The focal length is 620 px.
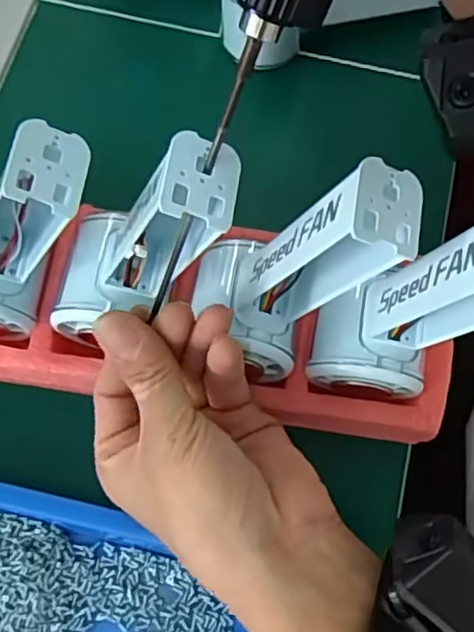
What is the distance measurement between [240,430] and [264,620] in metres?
0.079

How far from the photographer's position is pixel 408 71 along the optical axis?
416 mm

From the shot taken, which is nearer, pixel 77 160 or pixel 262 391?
pixel 77 160

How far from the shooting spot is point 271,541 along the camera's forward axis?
234 mm

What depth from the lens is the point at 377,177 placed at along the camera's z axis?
21.1cm

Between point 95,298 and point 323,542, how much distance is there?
14.8 centimetres

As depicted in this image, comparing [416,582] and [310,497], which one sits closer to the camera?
[416,582]

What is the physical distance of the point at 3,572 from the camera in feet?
0.990

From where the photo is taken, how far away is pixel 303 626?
229 millimetres

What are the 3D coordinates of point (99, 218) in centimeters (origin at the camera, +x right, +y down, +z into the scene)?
(-6.7, -4.7, 30.5)

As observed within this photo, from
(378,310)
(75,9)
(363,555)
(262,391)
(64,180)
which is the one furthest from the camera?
(75,9)

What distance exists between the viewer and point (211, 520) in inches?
8.99

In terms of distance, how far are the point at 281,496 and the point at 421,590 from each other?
0.061 metres

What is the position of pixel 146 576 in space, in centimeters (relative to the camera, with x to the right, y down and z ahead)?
(-4.6, 13.1, 30.9)

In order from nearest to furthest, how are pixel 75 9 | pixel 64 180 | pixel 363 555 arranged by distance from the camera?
pixel 64 180 → pixel 363 555 → pixel 75 9

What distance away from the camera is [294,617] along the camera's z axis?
0.229m

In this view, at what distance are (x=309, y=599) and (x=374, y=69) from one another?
0.337 metres

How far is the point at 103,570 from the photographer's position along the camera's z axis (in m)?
0.310

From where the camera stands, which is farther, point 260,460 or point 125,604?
point 125,604

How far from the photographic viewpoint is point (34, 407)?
378 mm

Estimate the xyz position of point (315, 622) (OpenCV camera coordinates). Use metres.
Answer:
(0.029, 0.115, 0.230)

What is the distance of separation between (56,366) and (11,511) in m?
0.075

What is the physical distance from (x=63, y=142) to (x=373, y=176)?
111 mm
